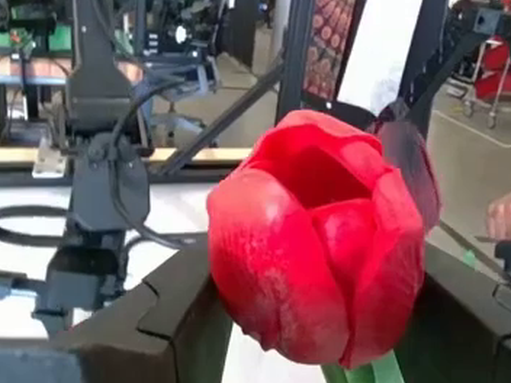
<question>Tell me the gap between the fingertips and the red flower seen at x=296, y=270. No need to be exact.</question>
<answer>Approx. 4 cm</answer>
